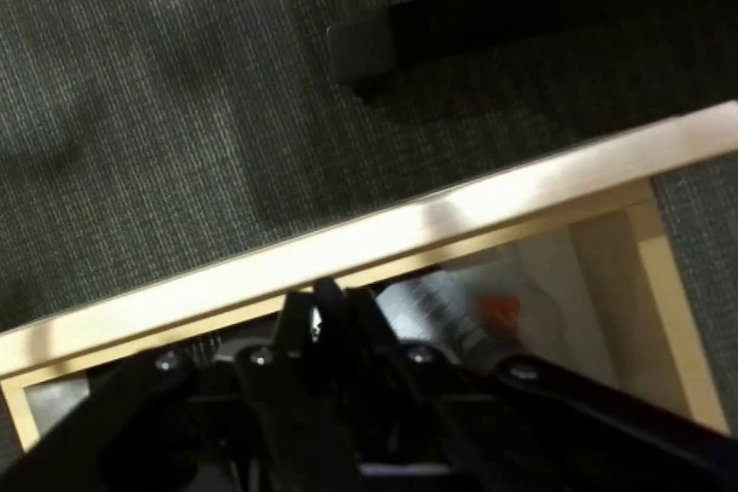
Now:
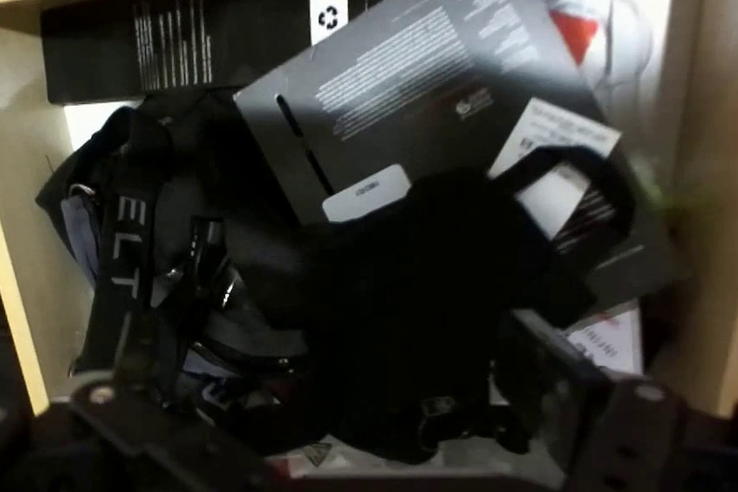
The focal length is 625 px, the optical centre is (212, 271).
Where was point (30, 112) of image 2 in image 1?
hidden
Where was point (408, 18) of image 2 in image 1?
hidden
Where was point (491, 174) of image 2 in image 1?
hidden
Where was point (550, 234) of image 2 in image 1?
hidden
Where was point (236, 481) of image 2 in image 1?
on the gripper
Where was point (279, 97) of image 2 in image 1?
hidden
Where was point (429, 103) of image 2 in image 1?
hidden
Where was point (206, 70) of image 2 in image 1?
hidden
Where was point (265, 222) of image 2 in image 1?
out of view
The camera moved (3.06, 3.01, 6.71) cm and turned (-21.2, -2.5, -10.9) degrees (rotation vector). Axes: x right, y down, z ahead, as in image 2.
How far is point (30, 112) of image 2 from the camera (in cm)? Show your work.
In image 1: hidden, so can't triangulate
Depth by eye ≈ 33.3 cm
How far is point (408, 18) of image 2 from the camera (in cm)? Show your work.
In image 1: hidden, so can't triangulate
Depth by eye ≈ 25.6 cm
